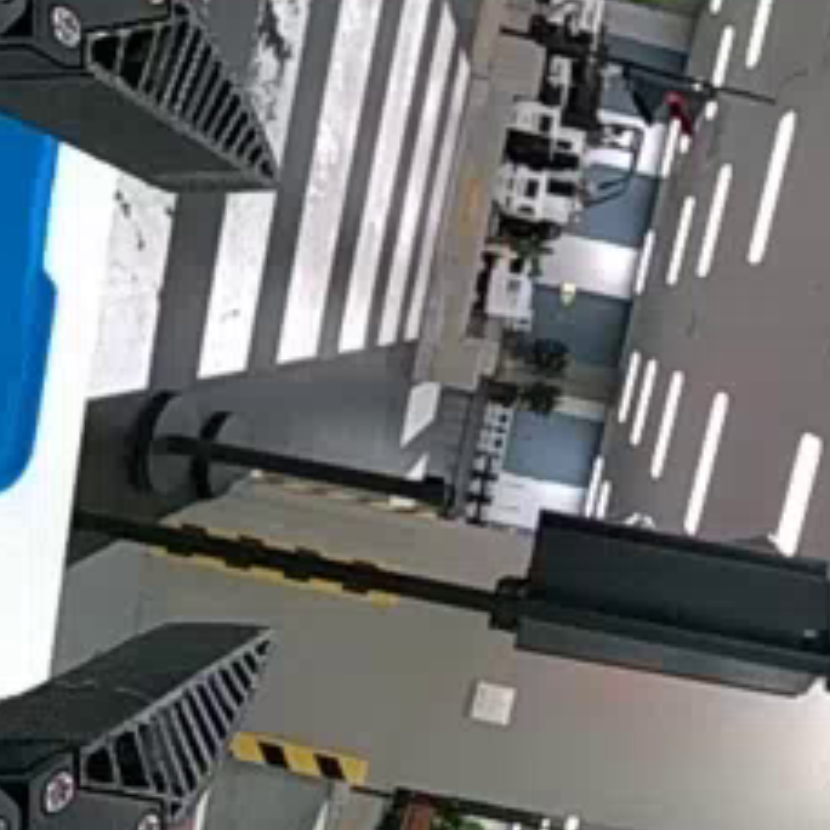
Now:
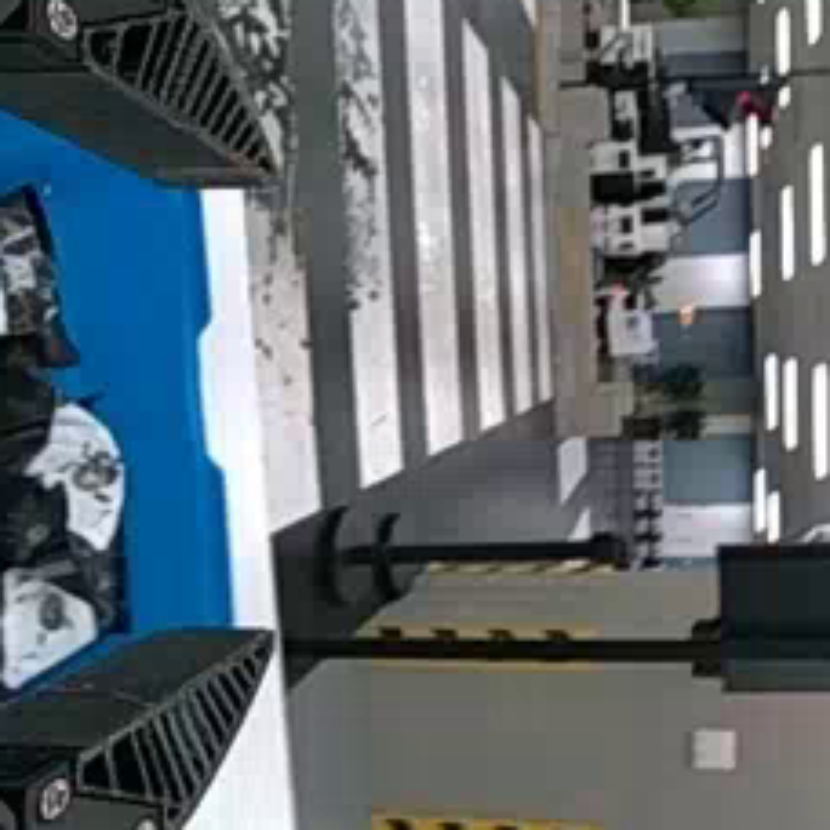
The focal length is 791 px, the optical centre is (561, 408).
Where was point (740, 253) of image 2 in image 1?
[633, 247]
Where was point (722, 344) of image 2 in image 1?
[595, 330]
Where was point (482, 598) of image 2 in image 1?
[297, 516]
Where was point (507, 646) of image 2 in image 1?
[312, 563]
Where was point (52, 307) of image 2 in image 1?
out of view
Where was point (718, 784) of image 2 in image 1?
[490, 736]
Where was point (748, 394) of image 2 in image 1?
[607, 384]
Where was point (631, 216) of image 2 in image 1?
[538, 182]
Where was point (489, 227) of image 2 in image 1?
[394, 150]
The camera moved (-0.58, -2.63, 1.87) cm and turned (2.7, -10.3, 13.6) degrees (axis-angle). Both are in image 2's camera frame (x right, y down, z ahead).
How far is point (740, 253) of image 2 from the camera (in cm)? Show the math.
Match in image 1: (633, 247)
Lens distortion: small
With the camera's turn undone = (633, 247) rotated by (-2.7, 10.3, -13.6) degrees = (741, 252)
Shift in x = 741 - 740 = 1 px, too small to triangulate
Depth by eye ≈ 1043.9 cm
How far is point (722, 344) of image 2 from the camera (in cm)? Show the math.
Match in image 1: (595, 330)
Lens distortion: small
With the camera's turn undone = (595, 330) rotated by (-2.7, 10.3, -13.6) degrees = (723, 343)
Shift in x = 723 - 722 = 1 px, too small to triangulate
Depth by eye ≈ 1055.9 cm
